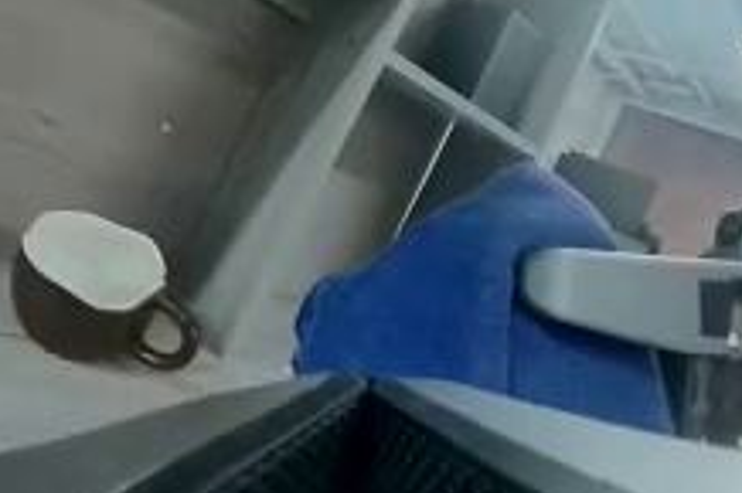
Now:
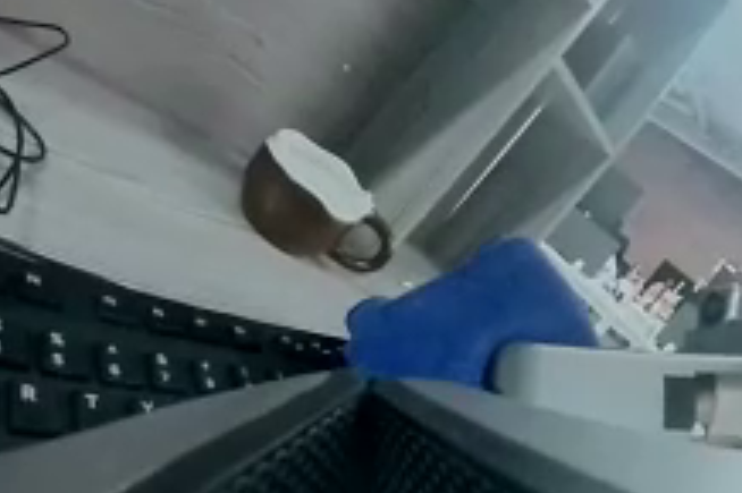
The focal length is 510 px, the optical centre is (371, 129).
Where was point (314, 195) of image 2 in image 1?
[64, 286]
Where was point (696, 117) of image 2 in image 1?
[698, 96]
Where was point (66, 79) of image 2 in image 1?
out of view
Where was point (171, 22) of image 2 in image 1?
out of view
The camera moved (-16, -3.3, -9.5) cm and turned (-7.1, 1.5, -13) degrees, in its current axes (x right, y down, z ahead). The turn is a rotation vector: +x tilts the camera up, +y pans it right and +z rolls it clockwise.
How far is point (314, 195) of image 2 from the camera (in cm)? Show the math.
Same point in image 1: (64, 286)
Lens distortion: too large to triangulate
Depth by eye ~ 36.7 cm
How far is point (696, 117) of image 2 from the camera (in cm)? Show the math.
Same point in image 1: (698, 96)
Lens distortion: too large to triangulate
Depth by eye ~ 477.8 cm
